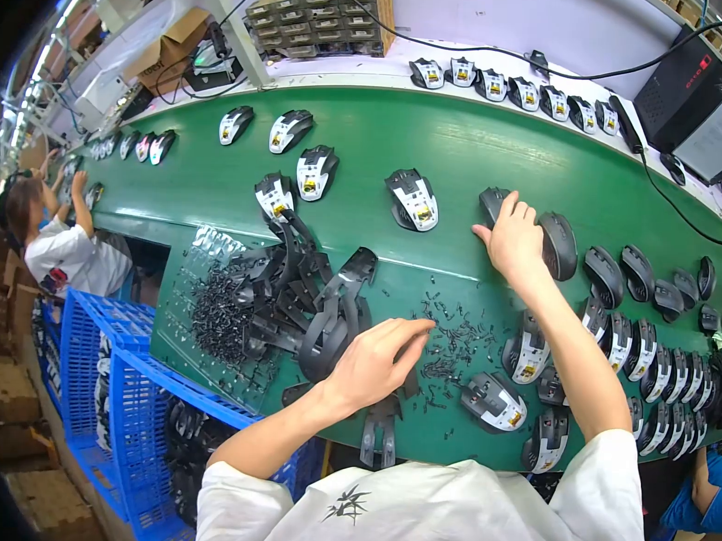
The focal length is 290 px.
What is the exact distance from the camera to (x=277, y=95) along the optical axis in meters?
0.593

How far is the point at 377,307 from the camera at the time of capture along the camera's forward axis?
425 millimetres

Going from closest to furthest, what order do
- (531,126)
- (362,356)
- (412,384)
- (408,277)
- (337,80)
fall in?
(362,356) → (412,384) → (408,277) → (531,126) → (337,80)

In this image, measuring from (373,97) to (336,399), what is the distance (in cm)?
56.7

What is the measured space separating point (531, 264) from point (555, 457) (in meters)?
0.311

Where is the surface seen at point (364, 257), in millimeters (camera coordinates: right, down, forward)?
(5, -20, 427)

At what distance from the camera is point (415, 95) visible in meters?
0.520

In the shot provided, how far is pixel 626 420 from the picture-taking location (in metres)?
0.187

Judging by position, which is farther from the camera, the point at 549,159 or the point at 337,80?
the point at 337,80

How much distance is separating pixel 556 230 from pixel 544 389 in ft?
0.842

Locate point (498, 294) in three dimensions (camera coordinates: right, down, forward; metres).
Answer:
(0.213, 0.037, 0.405)

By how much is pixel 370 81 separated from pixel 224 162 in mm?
383

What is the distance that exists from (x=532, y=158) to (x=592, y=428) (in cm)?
47.8

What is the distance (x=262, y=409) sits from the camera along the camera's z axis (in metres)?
0.418

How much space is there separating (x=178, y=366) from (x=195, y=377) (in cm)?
5.4

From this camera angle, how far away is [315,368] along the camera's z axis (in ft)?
1.267

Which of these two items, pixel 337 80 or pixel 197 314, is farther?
pixel 337 80

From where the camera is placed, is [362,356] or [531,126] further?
[531,126]

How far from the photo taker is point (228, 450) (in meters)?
0.296

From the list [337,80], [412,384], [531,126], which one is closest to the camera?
[412,384]

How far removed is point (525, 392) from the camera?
0.353 metres

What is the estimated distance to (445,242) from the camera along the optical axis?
0.443m

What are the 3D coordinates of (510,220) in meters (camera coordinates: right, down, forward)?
(0.215, -0.075, 0.369)
